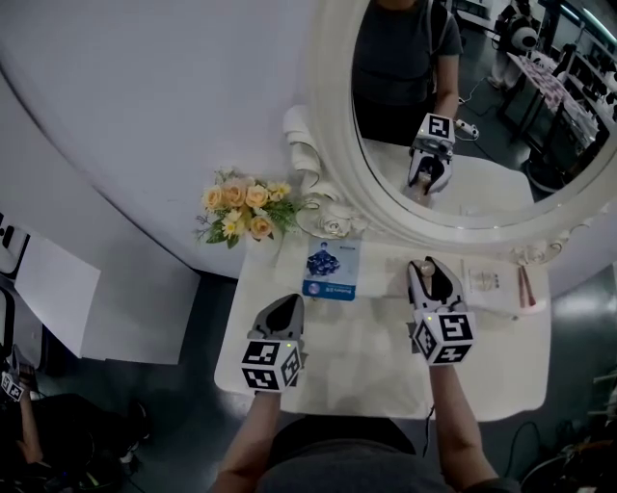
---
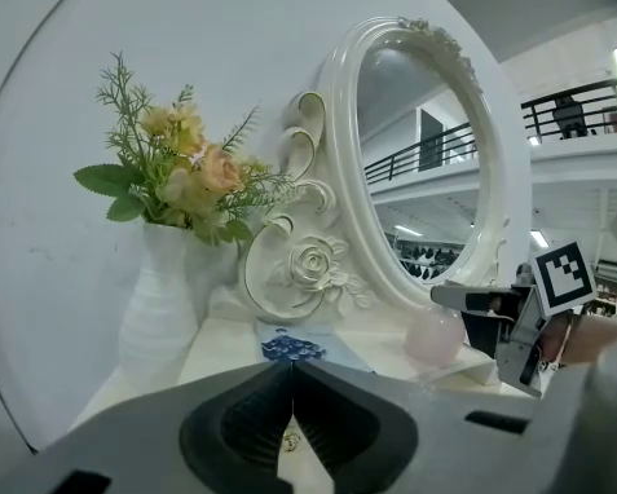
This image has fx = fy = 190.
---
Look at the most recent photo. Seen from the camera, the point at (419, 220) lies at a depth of 3.804 meters.
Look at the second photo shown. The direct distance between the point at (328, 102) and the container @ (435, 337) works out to 0.350 meters.
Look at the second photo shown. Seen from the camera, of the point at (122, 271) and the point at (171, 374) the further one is the point at (122, 271).
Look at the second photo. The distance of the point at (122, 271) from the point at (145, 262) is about 0.112 meters.
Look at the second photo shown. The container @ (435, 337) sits 0.231 meters from the camera.
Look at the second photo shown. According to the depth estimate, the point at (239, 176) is 0.165 meters from the camera.
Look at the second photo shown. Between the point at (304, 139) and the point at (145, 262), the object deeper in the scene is the point at (304, 139).
